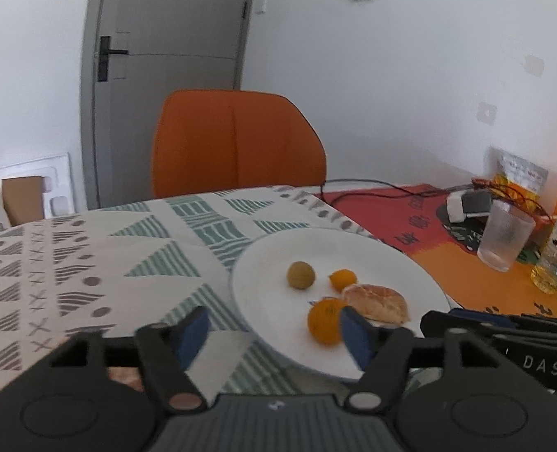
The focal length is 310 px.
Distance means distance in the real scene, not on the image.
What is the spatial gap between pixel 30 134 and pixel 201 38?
3.308ft

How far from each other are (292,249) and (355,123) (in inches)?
33.28

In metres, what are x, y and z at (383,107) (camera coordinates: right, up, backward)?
(0.343, 0.390, -0.913)

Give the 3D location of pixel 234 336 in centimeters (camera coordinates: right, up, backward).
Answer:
(-3.6, -9.0, -23.7)

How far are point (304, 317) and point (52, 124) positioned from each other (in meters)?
1.541

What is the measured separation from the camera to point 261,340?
0.644 feet

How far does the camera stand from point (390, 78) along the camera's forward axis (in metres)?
0.864

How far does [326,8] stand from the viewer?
0.998 m

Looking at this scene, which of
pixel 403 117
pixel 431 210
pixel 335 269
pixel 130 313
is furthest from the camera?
pixel 403 117

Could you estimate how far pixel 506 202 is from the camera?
478mm

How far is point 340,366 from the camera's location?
0.706ft

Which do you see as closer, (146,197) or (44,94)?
(44,94)

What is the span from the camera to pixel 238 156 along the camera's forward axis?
0.779m

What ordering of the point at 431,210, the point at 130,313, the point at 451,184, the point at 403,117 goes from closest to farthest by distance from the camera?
the point at 130,313
the point at 431,210
the point at 451,184
the point at 403,117

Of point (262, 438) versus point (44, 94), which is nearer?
point (262, 438)

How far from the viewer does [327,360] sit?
22.1 cm

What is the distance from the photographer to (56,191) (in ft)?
4.121

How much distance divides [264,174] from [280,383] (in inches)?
25.95

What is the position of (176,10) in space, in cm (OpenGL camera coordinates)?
(-51.6, 111.2, -121.8)

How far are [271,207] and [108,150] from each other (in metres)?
1.294

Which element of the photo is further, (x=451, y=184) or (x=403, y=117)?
(x=403, y=117)

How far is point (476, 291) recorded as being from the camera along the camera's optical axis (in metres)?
0.354

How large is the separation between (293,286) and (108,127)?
1450 millimetres
